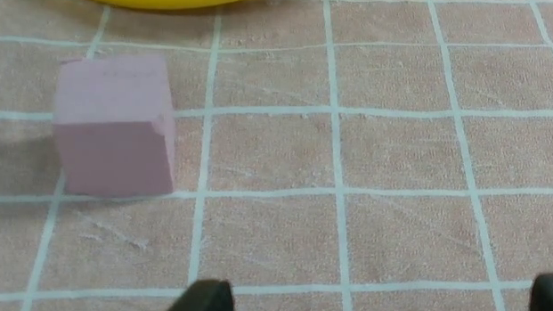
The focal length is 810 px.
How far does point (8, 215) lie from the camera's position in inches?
11.00

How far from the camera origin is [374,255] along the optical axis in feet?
0.866

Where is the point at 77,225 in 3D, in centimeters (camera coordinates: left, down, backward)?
(6.5, 2.3, -27.6)

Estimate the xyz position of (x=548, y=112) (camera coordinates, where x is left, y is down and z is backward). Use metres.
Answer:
(-0.107, -0.017, -0.311)

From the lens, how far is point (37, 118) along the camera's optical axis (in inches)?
12.28

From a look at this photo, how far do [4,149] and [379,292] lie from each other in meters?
0.145

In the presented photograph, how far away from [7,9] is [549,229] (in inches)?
9.64

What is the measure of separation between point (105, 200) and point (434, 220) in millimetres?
112

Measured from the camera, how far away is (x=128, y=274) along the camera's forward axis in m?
0.262

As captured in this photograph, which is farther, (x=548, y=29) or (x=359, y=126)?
(x=548, y=29)

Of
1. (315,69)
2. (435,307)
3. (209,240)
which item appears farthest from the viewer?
(315,69)

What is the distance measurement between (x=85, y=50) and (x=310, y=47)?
0.093 meters

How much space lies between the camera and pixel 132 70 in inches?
10.90

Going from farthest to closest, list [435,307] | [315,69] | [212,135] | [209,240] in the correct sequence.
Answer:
[315,69], [212,135], [209,240], [435,307]

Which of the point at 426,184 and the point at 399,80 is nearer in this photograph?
the point at 426,184

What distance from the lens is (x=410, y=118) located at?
1.015 feet

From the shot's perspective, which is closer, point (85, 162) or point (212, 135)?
point (85, 162)

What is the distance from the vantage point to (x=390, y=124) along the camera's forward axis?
30.7 cm

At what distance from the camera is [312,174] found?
28.9cm

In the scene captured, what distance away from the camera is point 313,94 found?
31.9 cm

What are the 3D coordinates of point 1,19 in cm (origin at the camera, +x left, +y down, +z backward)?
(11.7, -5.8, -35.6)

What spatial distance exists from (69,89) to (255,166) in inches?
2.70

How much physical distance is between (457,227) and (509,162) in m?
0.039
